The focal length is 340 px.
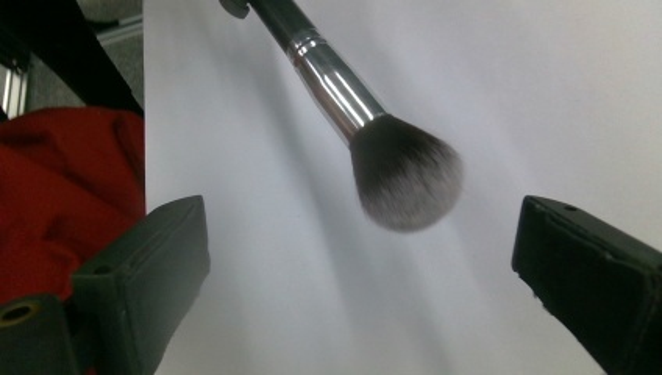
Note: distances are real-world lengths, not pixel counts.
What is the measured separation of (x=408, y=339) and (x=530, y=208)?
0.355 ft

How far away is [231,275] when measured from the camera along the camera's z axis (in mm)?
189

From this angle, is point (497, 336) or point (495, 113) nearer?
point (497, 336)

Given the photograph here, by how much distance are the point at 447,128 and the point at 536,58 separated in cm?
7.7

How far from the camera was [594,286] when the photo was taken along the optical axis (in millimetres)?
69

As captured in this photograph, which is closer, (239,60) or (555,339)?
(555,339)

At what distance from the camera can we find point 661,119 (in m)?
0.192

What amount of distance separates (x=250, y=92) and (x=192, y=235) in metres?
0.167

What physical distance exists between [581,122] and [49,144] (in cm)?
40.3

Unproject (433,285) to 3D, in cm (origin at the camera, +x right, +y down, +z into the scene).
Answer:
(5.3, 5.1, 17.6)

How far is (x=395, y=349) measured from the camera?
6.58 inches

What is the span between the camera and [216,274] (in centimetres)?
19.1

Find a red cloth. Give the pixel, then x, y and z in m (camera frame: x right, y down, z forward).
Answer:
(61, 194), at (-0.180, 0.005, 0.226)

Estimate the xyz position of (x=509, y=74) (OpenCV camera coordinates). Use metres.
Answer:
(0.114, -0.071, 0.214)

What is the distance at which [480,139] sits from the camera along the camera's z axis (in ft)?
0.658

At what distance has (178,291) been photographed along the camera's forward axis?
0.076 meters

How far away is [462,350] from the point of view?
164 mm

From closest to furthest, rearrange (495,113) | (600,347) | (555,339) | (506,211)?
1. (600,347)
2. (555,339)
3. (506,211)
4. (495,113)
